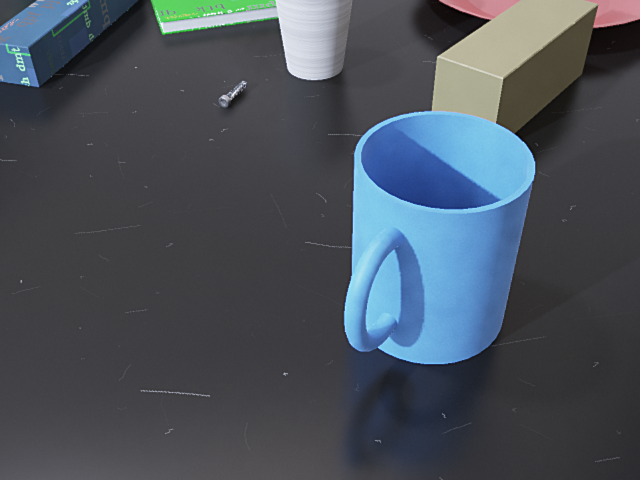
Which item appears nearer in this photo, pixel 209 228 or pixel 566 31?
pixel 209 228

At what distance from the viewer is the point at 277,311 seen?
1.391 feet

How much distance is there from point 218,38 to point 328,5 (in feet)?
0.484

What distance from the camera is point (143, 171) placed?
529 millimetres

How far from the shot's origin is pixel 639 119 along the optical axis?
57.4 cm

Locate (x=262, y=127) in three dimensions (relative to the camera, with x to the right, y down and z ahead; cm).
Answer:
(-4.4, -8.6, 57.1)

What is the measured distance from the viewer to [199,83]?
623 mm

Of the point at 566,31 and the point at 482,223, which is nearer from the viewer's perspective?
the point at 482,223

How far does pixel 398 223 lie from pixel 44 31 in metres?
0.417

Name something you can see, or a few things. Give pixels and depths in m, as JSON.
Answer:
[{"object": "bolt", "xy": [232, 94], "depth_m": 0.596}]

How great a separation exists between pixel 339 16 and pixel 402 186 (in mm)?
229

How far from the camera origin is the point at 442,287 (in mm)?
357

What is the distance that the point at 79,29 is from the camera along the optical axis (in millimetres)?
661

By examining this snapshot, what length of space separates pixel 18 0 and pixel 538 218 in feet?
1.868

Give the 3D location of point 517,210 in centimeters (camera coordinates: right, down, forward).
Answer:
(9.0, -1.4, 34.3)

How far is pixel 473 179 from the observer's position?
1.338 ft

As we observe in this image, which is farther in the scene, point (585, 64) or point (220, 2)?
point (220, 2)

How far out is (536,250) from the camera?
0.461 m
